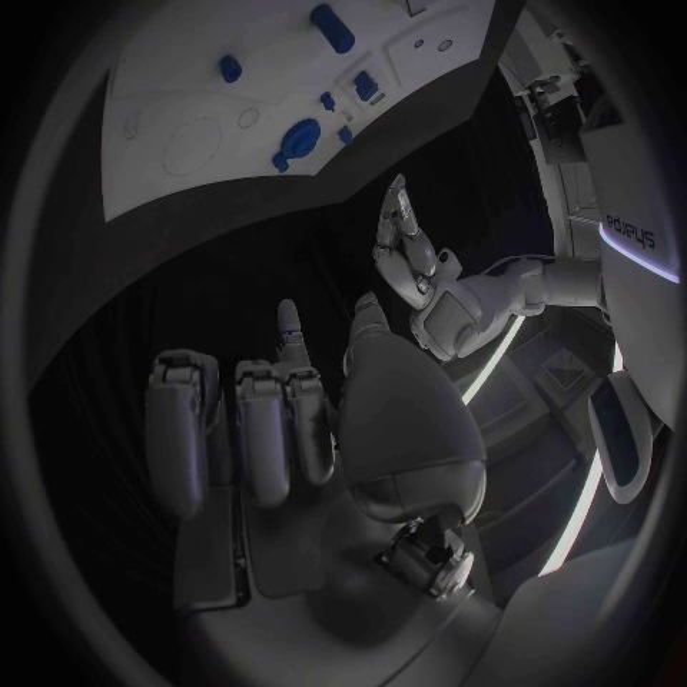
### Can you estimate how far point (245, 216) is from point (235, 193)? Answer in inches. Just the number.
4.0

### whether point (235, 193) is farther from the viewer than point (341, 146)
Yes or no?
No

### Distance of point (245, 216) from camera < 5.9 in? Yes or no?
No

### Check whether the distance from the camera to point (420, 142) exceeds 10 in. Yes or no?
Yes

### Which one is more distant from the lens: point (236, 203) or point (219, 148)?
point (236, 203)

### Depth estimate for point (321, 178), please. Answer in inches. Just the number.
16.1

### Point (321, 178) from point (236, 203), distance? Answer in inches. Just the number.
9.2

